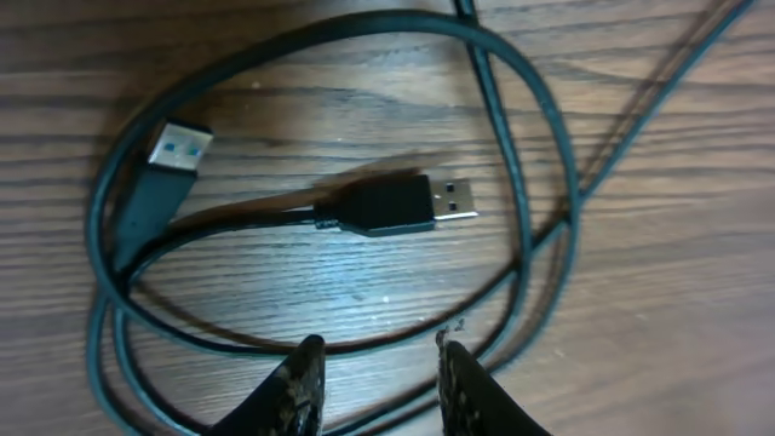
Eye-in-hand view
Operator: Required end-effector translation to the black USB plug at (389, 206)? Roughly is fine.
Robot: Right 0 centimeters, up 2 centimeters and forward 4 centimeters.
